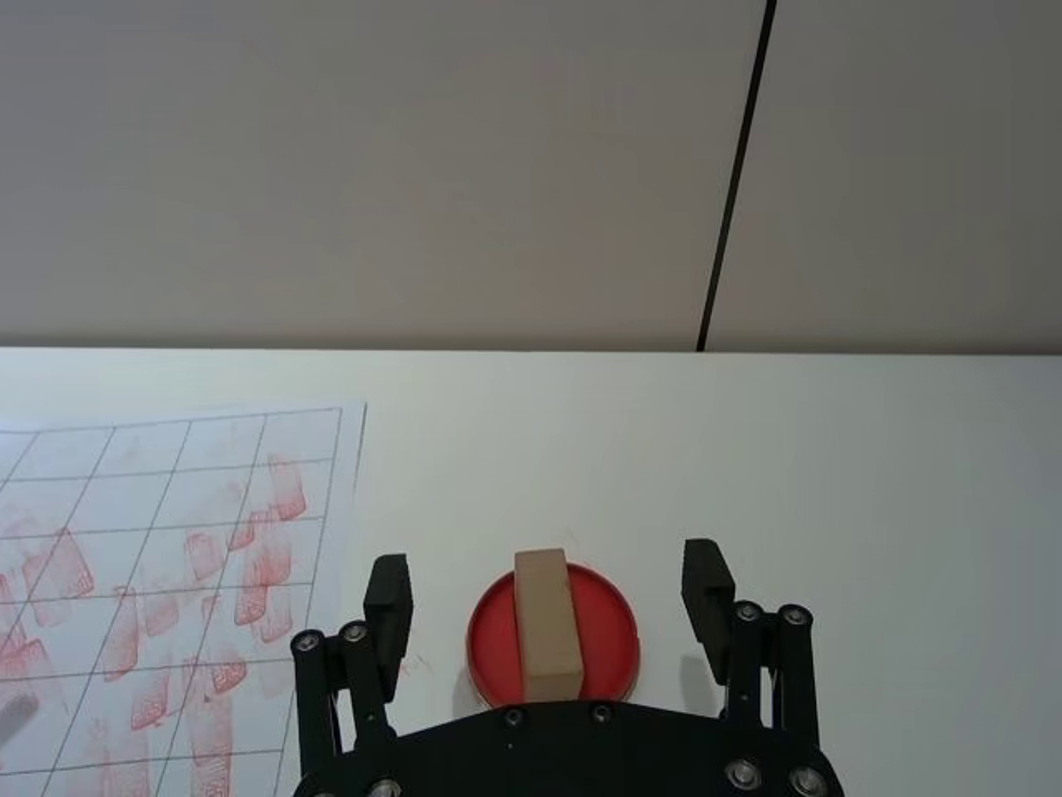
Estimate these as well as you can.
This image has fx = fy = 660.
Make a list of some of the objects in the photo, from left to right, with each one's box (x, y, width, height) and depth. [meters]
1. white grid paper: [0, 405, 363, 392], 0.281 m
2. red round ink pad: [466, 563, 173, 144], 0.263 m
3. wooden block: [514, 548, 70, 154], 0.219 m

